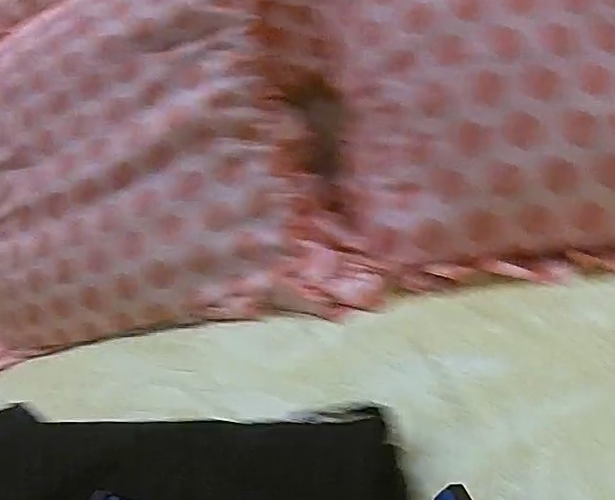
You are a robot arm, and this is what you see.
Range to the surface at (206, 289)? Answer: approximately 52.8 centimeters
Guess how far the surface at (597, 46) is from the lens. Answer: approximately 38.5 centimeters
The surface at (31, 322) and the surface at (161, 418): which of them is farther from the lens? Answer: the surface at (31, 322)
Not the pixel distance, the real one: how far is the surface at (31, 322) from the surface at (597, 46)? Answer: approximately 63.5 centimeters
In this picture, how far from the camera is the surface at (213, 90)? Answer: approximately 52.2 centimeters
